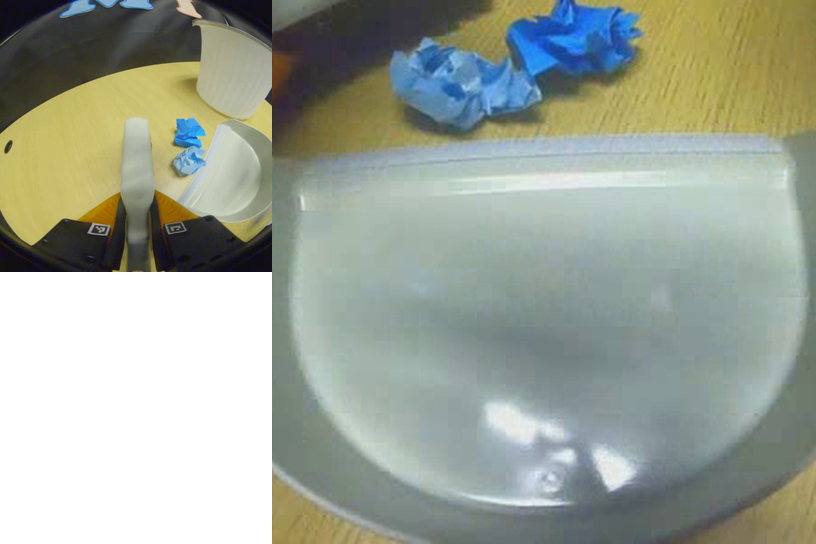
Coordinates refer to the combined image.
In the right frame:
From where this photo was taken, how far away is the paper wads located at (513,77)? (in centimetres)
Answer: 20.7 centimetres
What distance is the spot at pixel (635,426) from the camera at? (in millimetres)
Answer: 150 millimetres
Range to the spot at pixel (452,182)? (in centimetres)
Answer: 19.0 centimetres
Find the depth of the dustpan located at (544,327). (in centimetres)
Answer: 16.7 centimetres
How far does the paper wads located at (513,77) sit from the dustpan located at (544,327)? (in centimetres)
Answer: 11.0 centimetres
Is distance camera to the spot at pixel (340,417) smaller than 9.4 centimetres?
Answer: No
